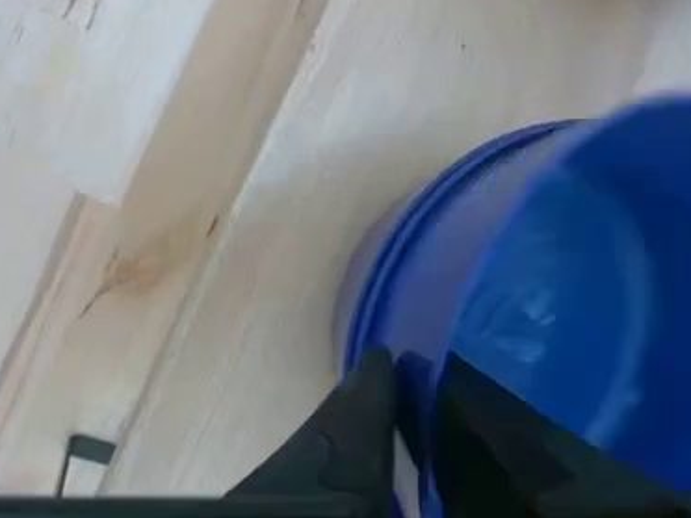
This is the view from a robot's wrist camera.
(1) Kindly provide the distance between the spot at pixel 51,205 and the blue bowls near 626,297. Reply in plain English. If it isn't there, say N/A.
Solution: Straight-line distance, the spot at pixel 51,205 to the blue bowls near 626,297: 24.6 centimeters.
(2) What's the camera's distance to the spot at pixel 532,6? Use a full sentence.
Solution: The image puts the spot at pixel 532,6 at a depth of 18.6 centimeters.
